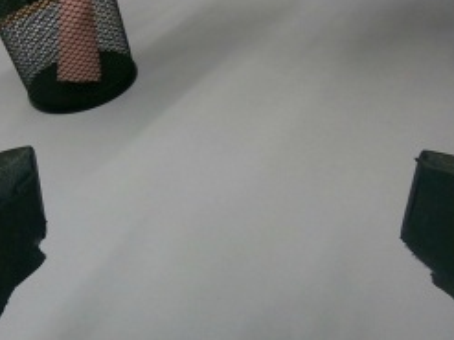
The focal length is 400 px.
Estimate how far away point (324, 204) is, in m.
0.18
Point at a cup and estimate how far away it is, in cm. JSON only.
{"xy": [67, 39], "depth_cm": 25.6}
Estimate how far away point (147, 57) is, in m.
0.32
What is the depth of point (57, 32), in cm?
25.3
